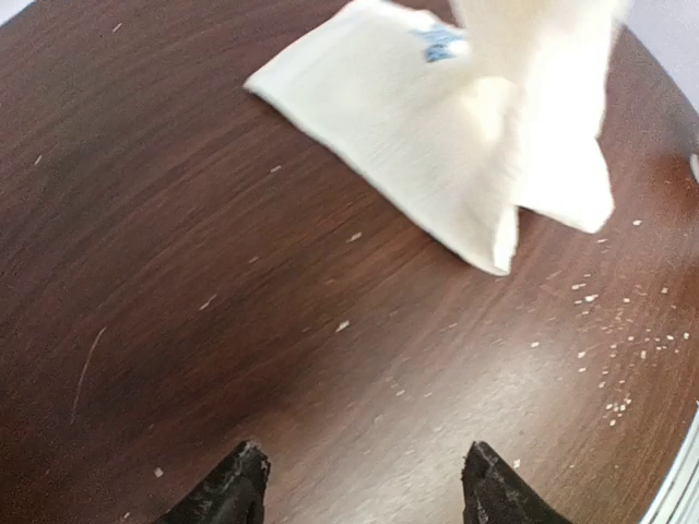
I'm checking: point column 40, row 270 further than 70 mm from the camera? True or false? true
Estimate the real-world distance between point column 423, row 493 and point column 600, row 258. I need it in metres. 0.201 m
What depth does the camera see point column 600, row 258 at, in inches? 9.1 in
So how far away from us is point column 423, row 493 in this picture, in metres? 0.168 m
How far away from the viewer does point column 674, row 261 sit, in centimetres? 25.4 cm
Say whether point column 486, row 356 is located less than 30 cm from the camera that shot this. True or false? true
